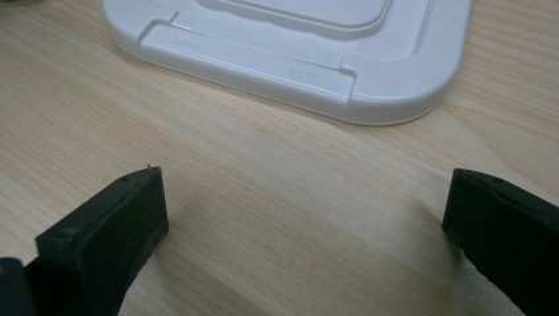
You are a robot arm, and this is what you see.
Q: From the camera, how far is pixel 501,203? (in centimetres) Digits only.
A: 6.5
Q: Tell me if pixel 177,80 is beyond 20 cm from the camera.
A: No.
Q: How far off is pixel 501,44 from whoever took this picture? (in centimetres) Digits only.
A: 13.6
